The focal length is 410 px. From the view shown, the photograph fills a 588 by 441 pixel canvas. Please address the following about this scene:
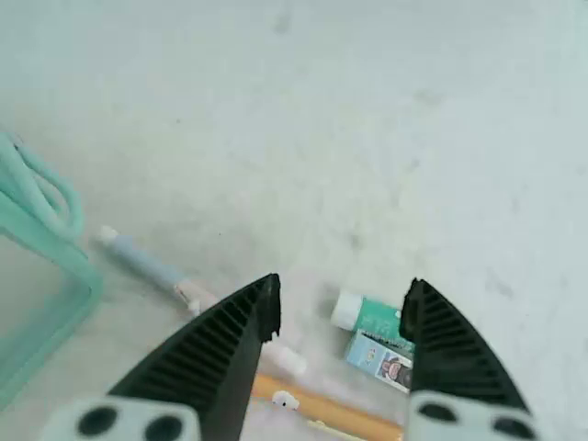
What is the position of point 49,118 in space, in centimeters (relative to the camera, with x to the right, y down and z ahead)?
(-17.4, -7.0, 28.6)

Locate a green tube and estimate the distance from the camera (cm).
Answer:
(372,313), 21.3 cm

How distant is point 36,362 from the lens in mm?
218

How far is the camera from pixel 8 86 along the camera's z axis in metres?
0.30

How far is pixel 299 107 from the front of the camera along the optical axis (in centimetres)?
29.2

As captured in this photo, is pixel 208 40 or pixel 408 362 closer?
pixel 408 362

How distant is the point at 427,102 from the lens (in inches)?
11.62

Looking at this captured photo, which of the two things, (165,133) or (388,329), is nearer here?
(388,329)

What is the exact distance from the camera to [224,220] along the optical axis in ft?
0.83

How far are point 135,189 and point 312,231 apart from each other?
11.6 cm

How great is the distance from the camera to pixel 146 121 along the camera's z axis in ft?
0.94

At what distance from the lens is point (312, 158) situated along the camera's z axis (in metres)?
0.27

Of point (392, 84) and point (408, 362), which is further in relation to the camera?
point (392, 84)

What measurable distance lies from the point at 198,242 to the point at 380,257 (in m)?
0.11

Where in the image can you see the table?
[413,110]

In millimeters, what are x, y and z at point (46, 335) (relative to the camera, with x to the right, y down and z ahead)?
(-138, 62, 224)

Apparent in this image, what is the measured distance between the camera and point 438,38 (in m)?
0.32

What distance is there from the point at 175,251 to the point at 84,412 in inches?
7.04

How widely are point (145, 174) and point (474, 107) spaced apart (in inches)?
9.05
